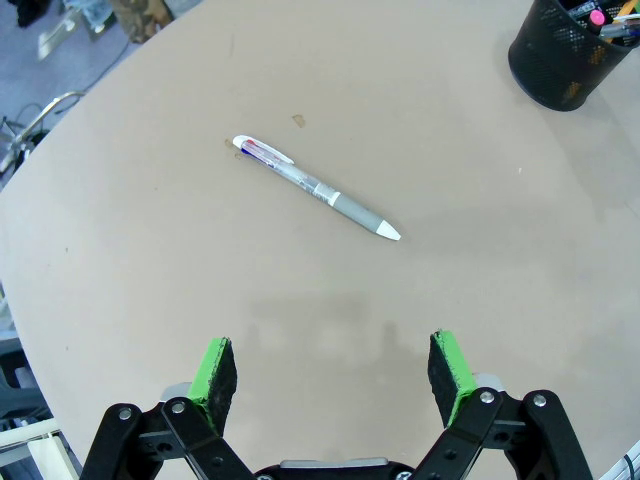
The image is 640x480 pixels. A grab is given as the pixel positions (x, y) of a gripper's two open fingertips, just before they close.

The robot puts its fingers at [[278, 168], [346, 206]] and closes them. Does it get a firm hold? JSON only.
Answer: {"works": false, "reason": "too_narrow"}

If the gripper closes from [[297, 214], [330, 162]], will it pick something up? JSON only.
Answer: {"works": true}

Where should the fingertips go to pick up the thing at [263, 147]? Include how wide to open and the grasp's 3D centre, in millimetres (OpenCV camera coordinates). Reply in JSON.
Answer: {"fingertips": [[299, 205], [324, 168]], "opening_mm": 32, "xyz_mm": [-5, -41, 253]}

